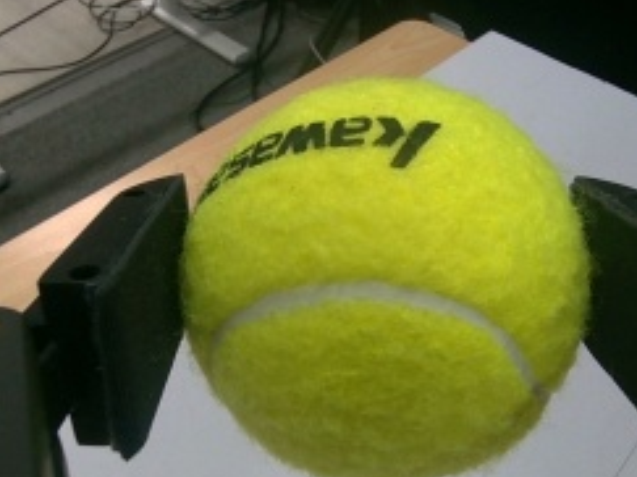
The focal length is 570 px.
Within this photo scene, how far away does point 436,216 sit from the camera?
0.062 m

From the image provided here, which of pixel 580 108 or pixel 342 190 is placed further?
pixel 580 108

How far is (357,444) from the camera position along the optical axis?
69mm

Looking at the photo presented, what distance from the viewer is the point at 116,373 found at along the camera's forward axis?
75mm

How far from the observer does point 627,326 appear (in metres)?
0.087

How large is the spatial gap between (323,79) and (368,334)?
1.702 ft

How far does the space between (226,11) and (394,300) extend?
81.78 inches

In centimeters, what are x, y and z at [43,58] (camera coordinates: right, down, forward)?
(-84.3, -55.0, 179.7)

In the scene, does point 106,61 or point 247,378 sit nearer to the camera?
point 247,378

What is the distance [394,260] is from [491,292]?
0.46 inches

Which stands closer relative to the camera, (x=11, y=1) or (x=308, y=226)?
(x=308, y=226)

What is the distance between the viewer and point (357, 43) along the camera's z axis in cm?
162.4

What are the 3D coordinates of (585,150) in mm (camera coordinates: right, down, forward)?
(217, -71, 454)

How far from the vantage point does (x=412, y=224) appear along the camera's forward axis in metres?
0.061

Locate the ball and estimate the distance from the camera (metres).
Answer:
[381,279], 0.061 metres

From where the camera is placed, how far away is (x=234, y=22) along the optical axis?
1.924 meters

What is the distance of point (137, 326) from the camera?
0.261ft

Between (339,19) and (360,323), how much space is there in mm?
1567
